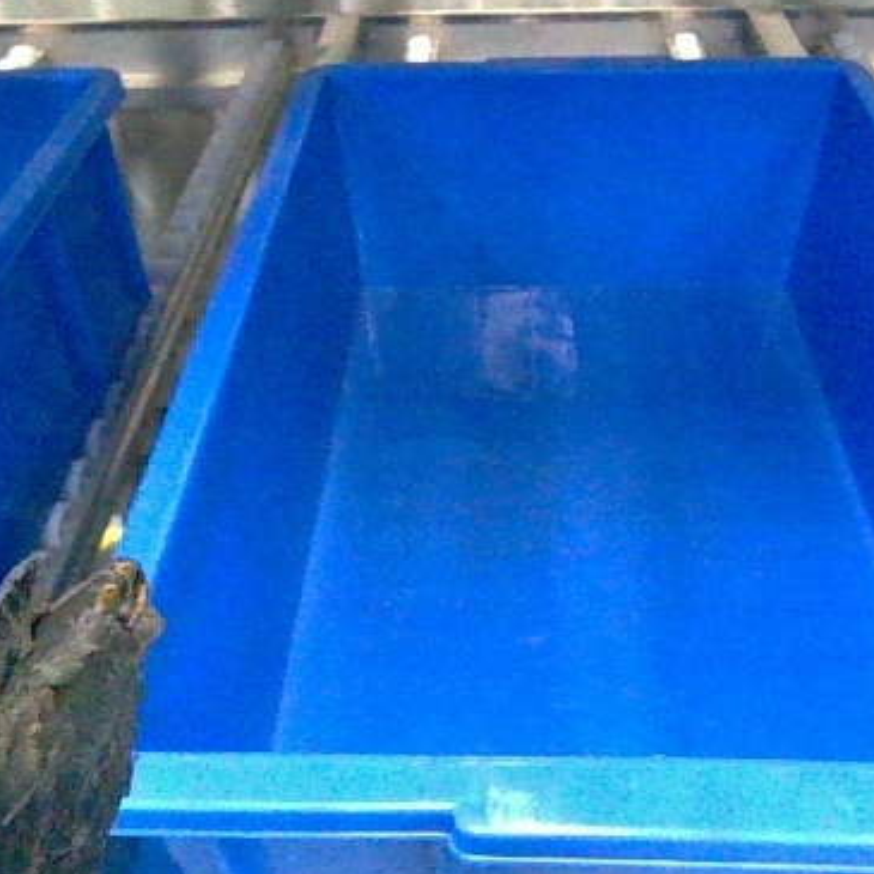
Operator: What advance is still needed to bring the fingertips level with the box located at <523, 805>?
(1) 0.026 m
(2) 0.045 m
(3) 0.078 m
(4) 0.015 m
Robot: 3
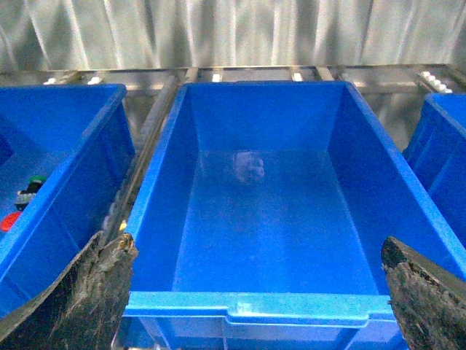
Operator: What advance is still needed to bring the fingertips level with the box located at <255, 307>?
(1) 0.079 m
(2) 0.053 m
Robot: 1
